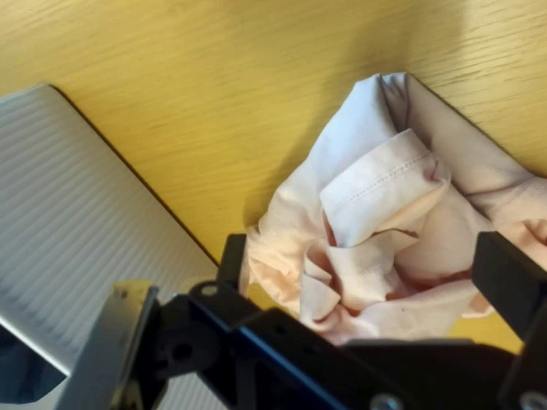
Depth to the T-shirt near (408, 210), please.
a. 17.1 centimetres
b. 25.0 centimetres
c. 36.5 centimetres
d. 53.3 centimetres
b
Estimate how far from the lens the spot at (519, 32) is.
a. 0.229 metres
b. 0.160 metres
a
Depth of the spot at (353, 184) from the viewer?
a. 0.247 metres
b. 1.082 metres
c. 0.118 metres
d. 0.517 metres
a
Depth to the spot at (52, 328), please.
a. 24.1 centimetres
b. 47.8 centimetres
a
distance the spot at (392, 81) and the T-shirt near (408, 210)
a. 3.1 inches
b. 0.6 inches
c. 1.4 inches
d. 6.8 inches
a
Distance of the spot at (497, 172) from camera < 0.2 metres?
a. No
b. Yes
a
